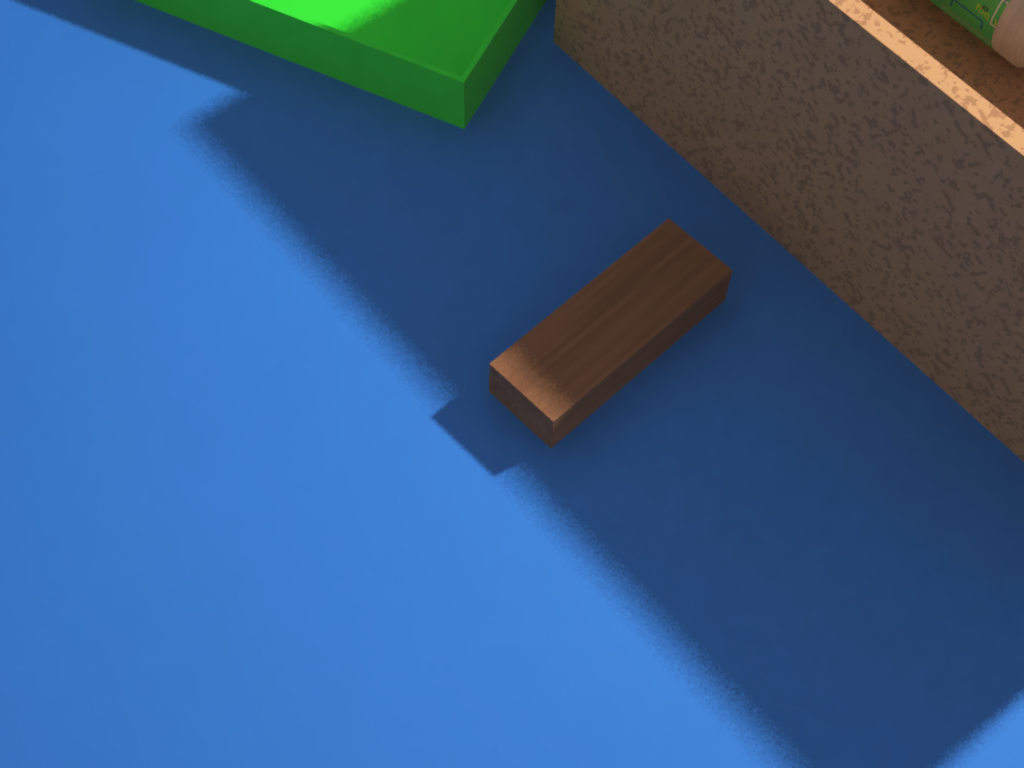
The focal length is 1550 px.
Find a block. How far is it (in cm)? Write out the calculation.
Pixel: (608, 332)
Edge pixels: (512, 412), (705, 248)
Size in the image = sqrt((705 - 512)^2 + (412 - 248)^2) = 253 px
Physical size: about 9.1 cm
Depth = focal length * physical size / size in the image = 1550 * 9.1 / 253 = 55.8 cm
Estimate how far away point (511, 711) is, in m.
0.483
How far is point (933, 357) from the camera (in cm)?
53.7
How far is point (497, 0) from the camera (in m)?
0.628
